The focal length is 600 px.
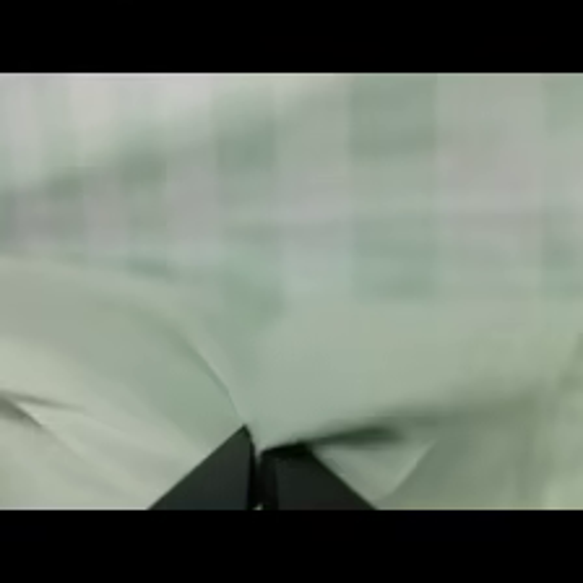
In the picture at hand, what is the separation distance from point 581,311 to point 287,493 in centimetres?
14.5

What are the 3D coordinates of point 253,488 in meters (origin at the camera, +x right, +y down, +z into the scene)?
(0.000, 0.049, 0.177)

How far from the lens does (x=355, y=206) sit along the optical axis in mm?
269

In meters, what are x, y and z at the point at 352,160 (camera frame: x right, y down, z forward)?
(0.044, -0.072, 0.264)

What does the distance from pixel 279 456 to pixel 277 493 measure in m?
0.01

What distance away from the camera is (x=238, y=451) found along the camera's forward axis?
16.8 centimetres

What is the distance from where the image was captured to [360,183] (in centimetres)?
26.4

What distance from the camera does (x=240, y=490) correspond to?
0.15 meters

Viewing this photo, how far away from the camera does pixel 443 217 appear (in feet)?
0.80

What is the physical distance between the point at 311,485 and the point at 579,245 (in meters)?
0.14

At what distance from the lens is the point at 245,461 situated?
161 mm

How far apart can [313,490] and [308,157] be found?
0.592ft

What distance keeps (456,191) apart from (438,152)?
0.69 inches

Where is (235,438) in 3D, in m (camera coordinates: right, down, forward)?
(-0.005, 0.035, 0.180)

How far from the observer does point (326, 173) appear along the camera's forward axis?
0.898 feet

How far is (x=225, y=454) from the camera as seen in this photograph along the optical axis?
166 millimetres

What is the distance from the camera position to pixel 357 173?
10.38 inches
